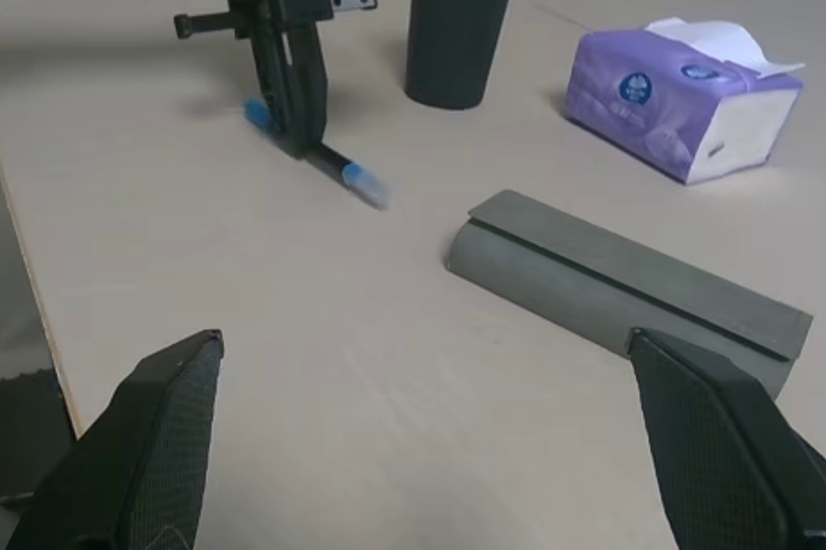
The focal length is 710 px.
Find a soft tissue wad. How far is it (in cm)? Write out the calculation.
Position in the image: (678, 92)
Edge pixels: (587, 35), (774, 139)
Size in pixels = sqrt((774 - 587)^2 + (139 - 35)^2) = 214 px
True size: about 14.9 cm
Depth = focal length * true size / size in pixels = 710 * 14.9 / 214 = 49.4 cm
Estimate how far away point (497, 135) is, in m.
0.507
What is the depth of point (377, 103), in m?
0.530
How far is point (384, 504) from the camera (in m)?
0.248
